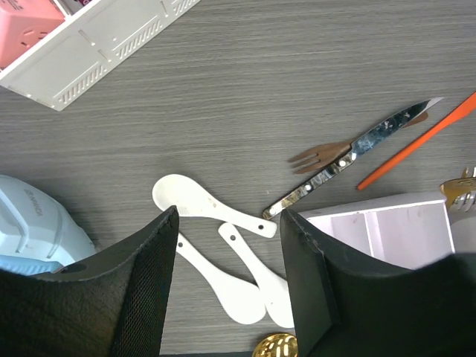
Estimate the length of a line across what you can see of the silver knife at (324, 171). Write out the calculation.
Real size ≈ 22.1 cm
Opposite edges: (262, 216), (425, 100)
Size in pixels = √((425 - 262)² + (216 - 100)²) = 200 px
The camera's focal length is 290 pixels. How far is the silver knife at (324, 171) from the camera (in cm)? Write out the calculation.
Distance from the camera = focal length · real size / size in pixels = 290 · 22.1 / 200 = 32.0 cm
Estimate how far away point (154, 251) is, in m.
0.10
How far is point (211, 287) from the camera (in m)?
0.32
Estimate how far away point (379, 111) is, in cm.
32.8
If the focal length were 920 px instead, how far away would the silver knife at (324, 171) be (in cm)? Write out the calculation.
Distance from the camera = focal length · real size / size in pixels = 920 · 22.1 / 200 = 101.7 cm
